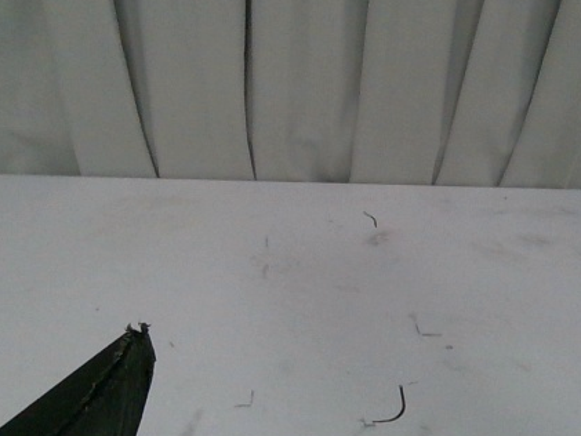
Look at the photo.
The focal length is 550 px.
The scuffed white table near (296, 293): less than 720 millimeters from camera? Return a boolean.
true
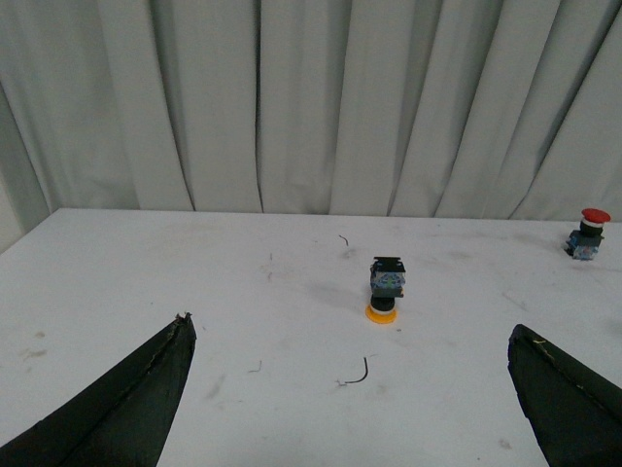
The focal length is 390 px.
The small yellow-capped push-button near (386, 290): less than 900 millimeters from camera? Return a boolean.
true
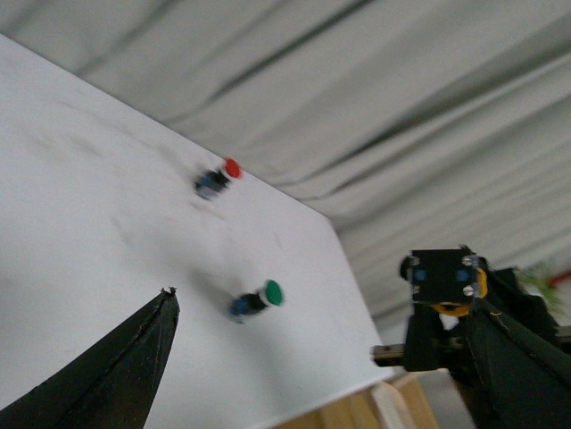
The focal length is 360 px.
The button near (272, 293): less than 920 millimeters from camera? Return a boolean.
true
